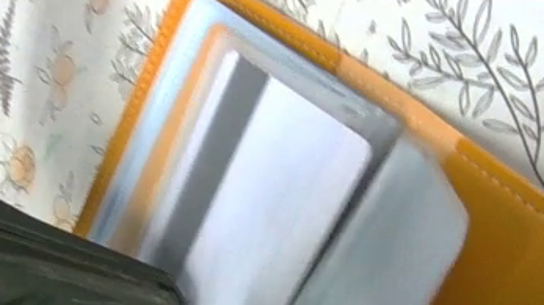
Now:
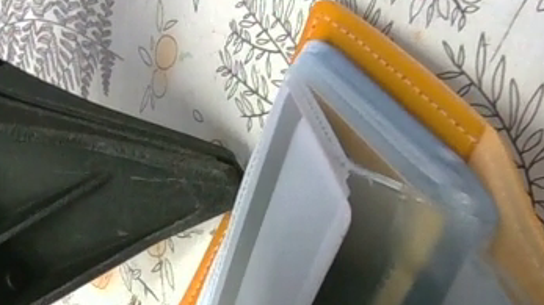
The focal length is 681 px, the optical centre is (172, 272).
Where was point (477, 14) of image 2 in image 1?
[315, 7]
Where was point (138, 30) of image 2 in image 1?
[35, 54]
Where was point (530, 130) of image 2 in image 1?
[361, 84]
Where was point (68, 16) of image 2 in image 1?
out of view
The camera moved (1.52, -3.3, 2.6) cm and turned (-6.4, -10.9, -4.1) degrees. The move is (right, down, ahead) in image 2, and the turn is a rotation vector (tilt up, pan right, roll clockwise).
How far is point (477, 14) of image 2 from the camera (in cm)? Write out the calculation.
Match in image 1: (315, 7)
Lens distortion: small
Without the rotation = (315, 7) rotated by (6.4, 10.9, 4.1) degrees = (494, -89)
Shift in y = -89 - 14 = -103 px
Pixels from centre = -89 - 272 = -361 px
Depth = (focal length * move down - pixels from centre * move ahead) / shift = (681 * (-3.3) - (-361) * 2.6) / (-103) = (-2247.3 - (-938.6)) / (-103) = -1308.7 / (-103) = 12.7 cm
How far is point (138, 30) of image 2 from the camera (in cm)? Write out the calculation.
Match in image 1: (35, 54)
Lens distortion: small
Without the rotation = (35, 54) rotated by (6.4, 10.9, 4.1) degrees = (182, -34)
Shift in y = -34 - 30 = -64 px
Pixels from centre = -34 - 272 = -306 px
Depth = (focal length * move down - pixels from centre * move ahead) / shift = (681 * (-3.3) - (-306) * 2.6) / (-64) = (-2247.3 - (-795.6)) / (-64) = -1451.7 / (-64) = 22.7 cm
